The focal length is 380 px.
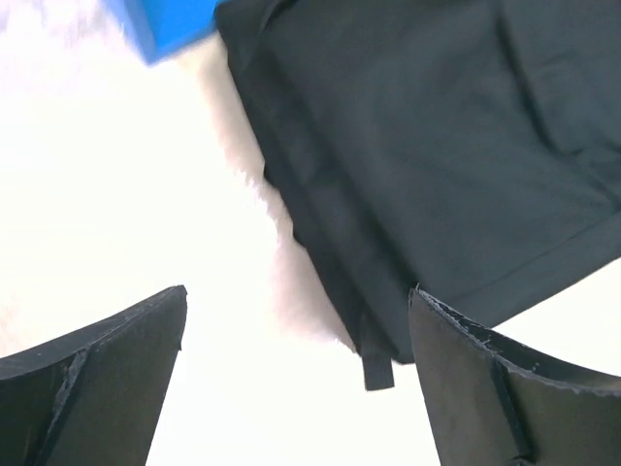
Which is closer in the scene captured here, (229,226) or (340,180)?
(340,180)

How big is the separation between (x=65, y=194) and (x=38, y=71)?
0.109m

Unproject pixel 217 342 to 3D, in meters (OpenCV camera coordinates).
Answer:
(-0.082, 0.088, 0.314)

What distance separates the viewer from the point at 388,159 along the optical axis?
22.5 centimetres

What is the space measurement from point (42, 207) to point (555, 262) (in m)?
0.381

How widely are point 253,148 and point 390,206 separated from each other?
165 millimetres

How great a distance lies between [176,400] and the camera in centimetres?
30.2

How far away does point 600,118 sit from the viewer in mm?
251

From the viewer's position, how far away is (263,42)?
24.8cm

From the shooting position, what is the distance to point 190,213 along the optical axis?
1.062 ft

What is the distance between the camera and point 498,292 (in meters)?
0.230

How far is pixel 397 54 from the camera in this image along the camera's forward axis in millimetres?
232

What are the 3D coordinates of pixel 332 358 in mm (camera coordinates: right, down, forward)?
(14, 107, 330)

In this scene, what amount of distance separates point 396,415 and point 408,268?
0.176 meters

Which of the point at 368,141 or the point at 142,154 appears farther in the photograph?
the point at 142,154

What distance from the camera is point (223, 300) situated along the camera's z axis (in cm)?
31.9

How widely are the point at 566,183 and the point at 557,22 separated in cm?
11.1

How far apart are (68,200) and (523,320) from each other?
428 mm

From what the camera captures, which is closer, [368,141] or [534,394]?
[534,394]

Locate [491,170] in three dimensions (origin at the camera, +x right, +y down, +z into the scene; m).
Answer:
(0.108, -0.041, 0.233)

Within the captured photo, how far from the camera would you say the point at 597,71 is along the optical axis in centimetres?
25.5

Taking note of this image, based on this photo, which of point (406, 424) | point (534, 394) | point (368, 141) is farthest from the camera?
point (406, 424)

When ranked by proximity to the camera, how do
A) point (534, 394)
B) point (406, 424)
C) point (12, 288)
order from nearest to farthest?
1. point (534, 394)
2. point (12, 288)
3. point (406, 424)
